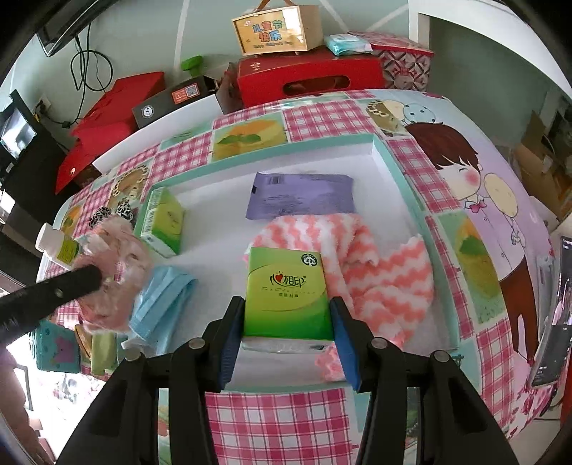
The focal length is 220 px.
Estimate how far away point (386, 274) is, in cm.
15.6
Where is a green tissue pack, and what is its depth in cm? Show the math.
Position in the image: (286, 310)
Edge pixels: (246, 297), (327, 304)
Span in pixels = √((327 − 246)² + (304 − 297)²) = 81 px
Actual span ≈ 4.3 cm
Depth = focal length × actual span ÷ span in pixels = 220 × 4.3 ÷ 81 = 11.7 cm
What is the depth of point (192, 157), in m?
0.296
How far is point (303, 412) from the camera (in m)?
0.130
